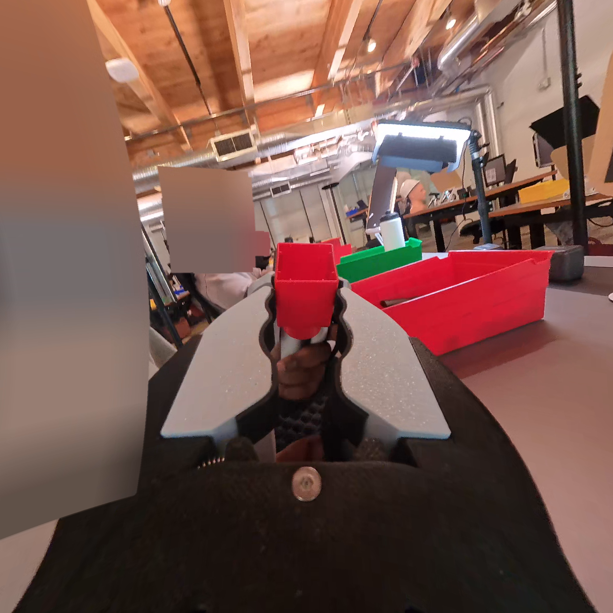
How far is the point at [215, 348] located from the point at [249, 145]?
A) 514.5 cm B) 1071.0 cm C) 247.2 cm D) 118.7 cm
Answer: A)
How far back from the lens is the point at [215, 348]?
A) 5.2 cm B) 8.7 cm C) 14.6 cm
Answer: B)
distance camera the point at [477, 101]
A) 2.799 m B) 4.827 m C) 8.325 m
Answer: B)
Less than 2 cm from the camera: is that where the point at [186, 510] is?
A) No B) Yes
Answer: A)
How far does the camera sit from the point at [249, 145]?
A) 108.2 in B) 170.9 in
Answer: B)
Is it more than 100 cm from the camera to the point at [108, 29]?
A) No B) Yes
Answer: B)
